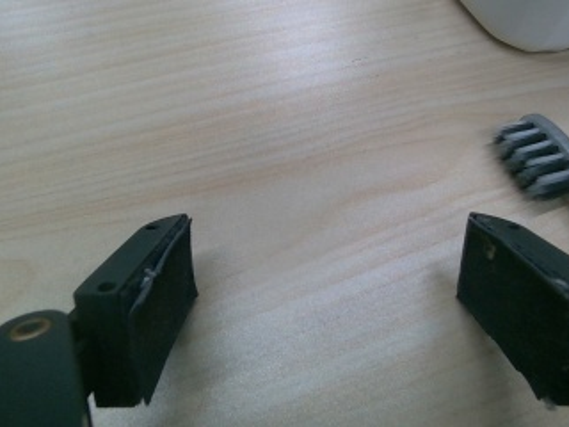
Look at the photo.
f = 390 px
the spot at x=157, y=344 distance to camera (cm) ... 7.1
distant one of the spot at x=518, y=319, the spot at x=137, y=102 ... spot at x=137, y=102
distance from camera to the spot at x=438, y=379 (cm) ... 9.4
